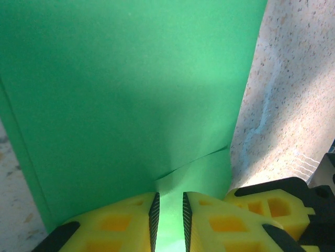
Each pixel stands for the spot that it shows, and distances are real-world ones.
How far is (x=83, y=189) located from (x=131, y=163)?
1.8 centimetres

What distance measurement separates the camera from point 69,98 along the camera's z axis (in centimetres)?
5.3

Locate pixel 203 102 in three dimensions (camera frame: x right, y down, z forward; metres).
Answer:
(0.016, -0.010, 0.090)

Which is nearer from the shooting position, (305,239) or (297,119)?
(305,239)

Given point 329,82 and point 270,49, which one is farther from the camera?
point 329,82

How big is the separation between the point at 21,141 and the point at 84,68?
0.023 metres

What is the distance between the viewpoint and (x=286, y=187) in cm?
11.3

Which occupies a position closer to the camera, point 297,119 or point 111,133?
point 111,133

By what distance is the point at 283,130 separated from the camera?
0.593 feet

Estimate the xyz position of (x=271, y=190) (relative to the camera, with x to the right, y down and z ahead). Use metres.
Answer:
(0.060, 0.037, 0.115)

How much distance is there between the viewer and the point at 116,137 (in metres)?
0.067

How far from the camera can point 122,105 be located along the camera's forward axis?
6.4cm

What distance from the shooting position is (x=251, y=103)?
120mm

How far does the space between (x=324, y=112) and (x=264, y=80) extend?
213 mm

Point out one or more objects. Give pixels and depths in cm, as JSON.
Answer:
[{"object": "paper", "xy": [131, 94], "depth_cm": 6.5}]

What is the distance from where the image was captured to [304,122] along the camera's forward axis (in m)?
0.220

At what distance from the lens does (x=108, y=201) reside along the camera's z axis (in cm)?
7.5
